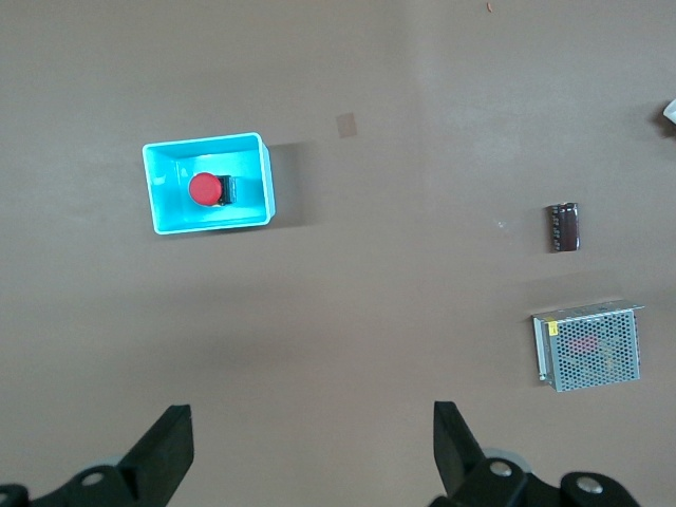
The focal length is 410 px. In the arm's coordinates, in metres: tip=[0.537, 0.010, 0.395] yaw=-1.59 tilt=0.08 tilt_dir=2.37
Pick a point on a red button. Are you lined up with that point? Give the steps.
Red button: pixel (205, 189)
Spot straight below the gripper: (350, 260)
Offset right in the picture ≈ -0.165 m
Offset up in the picture ≈ 0.098 m
Picture right, in the arm's axes = (cos(yaw), sin(yaw)) = (cos(-1.59), sin(-1.59)) = (-0.019, -1.000)
Picture up, in the arm's axes = (-sin(yaw), cos(yaw)) = (1.000, -0.019)
Move = offset right × picture right + offset up × picture up = -0.165 × (-0.019, -1.000) + 0.098 × (1.000, -0.019) = (0.101, 0.163) m
Target = tip + move = (0.537, 0.010) + (0.101, 0.163) = (0.638, 0.173) m
Length of the move = √(0.101² + 0.163²) = 0.192 m
Lined up (within 0.02 m)? 0.192 ≥ 0.02, so no
